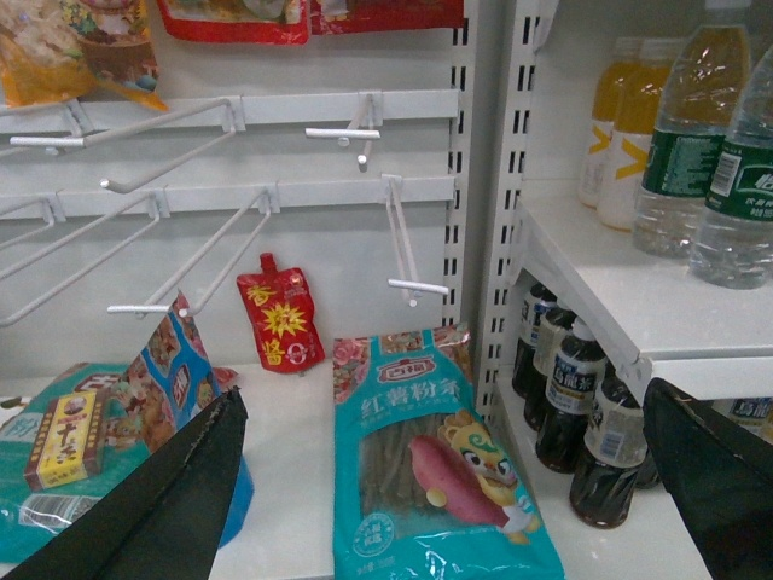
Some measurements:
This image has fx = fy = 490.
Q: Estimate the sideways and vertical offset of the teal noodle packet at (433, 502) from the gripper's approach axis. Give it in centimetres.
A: 2.7cm right / 32.9cm down.
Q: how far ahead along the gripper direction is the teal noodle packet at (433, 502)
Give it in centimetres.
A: About 22.6cm.
